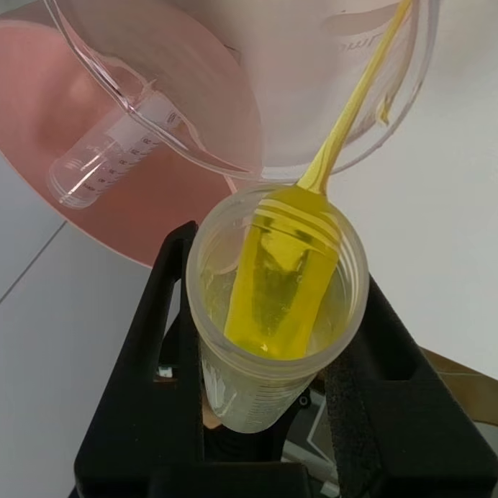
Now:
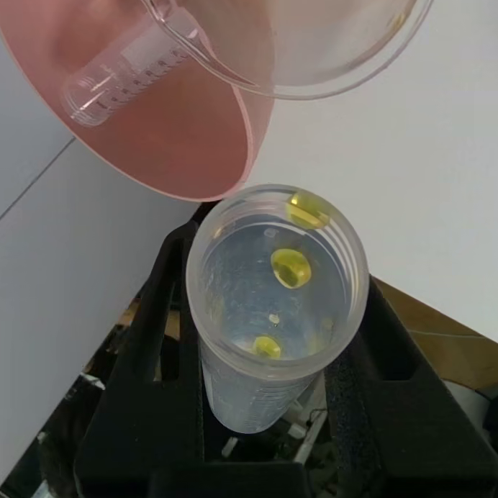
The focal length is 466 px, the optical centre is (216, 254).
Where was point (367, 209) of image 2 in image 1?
[377, 267]
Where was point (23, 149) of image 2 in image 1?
[18, 231]
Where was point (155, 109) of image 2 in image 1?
[146, 184]
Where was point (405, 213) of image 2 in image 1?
[418, 269]
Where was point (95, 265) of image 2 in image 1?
[101, 338]
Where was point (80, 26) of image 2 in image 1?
[64, 110]
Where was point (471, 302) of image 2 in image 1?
out of view
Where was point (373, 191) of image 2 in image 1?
[381, 249]
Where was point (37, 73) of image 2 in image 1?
[22, 160]
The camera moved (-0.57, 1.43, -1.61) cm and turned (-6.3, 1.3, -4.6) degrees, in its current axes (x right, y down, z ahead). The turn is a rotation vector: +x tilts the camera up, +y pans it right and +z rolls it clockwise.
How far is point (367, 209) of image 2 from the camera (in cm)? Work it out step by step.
In image 1: (377, 267)
Lens distortion: small
With the camera's turn undone = (377, 267) rotated by (6.3, -1.3, 4.6) degrees = (366, 228)
Disparity in y = 228 - 209 = 19 px
Pixels from centre = 228 - 254 = -26 px
Depth = (focal length * move down - pixels from centre * move ahead) / disparity = (466 * 1.43 - (-26) * (-1.61)) / 19 = (666.38 - 41.86) / 19 = 624.52 / 19 = 32.9 cm
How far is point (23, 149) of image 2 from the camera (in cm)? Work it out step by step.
In image 1: (18, 231)
Lens distortion: small
With the camera's turn undone = (18, 231) rotated by (6.3, -1.3, 4.6) degrees = (7, 162)
Disparity in x = 7 - 23 = -16 px
Pixels from centre = 7 - 216 = -209 px
Depth = (focal length * move right - pixels from centre * move ahead) / disparity = (466 * (-0.57) - (-209) * (-1.61)) / (-16) = (-265.62 - 336.49) / (-16) = -602.11 / (-16) = 37.6 cm
